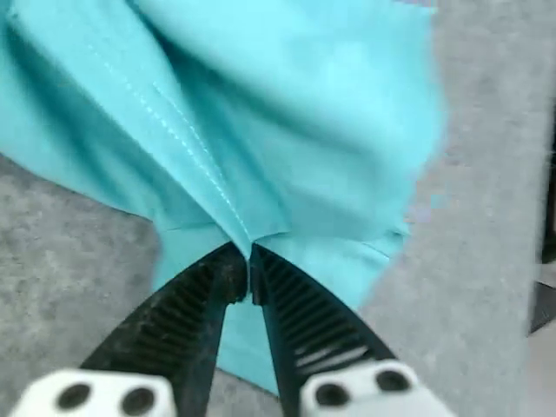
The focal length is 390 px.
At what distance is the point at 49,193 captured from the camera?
0.159 metres

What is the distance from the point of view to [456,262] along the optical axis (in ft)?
0.910

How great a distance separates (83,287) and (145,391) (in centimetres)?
11.3

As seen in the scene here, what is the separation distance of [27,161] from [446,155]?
22.7 cm

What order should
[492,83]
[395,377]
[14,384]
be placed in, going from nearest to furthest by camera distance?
[395,377] < [14,384] < [492,83]

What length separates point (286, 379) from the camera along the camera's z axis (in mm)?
86

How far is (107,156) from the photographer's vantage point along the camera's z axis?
5.81 inches

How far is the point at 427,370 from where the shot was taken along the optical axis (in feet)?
0.943

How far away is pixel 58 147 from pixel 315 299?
0.104 meters

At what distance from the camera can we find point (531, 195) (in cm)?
29.8

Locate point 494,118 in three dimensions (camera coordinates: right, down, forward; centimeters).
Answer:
(14.8, -5.7, 26.4)

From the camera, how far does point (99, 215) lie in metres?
0.168

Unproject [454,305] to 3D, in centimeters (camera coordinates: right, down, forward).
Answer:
(13.1, 7.4, 28.6)

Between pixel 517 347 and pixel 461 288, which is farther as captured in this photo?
pixel 517 347

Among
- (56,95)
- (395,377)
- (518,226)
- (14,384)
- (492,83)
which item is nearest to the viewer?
(395,377)

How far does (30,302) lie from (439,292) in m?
0.244

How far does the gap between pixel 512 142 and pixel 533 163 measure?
0.106ft

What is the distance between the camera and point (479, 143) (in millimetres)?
264

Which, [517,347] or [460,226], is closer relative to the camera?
[460,226]

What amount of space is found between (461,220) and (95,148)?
23.3 cm

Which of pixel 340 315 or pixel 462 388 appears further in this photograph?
pixel 462 388

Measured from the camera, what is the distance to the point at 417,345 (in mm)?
277

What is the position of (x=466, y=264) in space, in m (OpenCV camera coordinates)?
(0.137, 0.044, 0.282)
